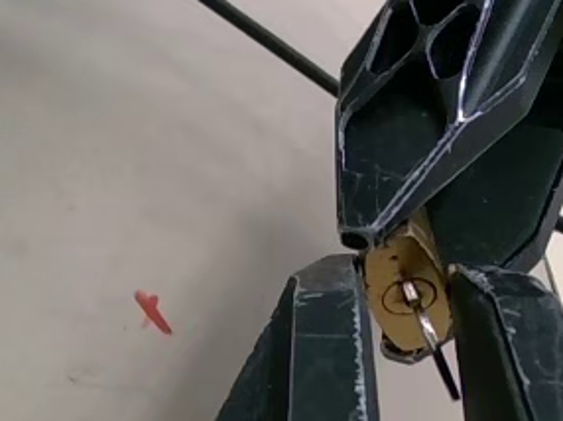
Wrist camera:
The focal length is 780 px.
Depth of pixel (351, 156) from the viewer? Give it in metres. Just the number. 0.107
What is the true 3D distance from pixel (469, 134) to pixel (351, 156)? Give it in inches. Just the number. 0.6
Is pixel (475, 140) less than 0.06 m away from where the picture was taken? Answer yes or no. No.
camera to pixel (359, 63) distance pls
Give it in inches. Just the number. 4.6
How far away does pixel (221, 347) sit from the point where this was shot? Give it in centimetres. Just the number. 23.9
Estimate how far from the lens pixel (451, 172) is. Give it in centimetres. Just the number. 10.5
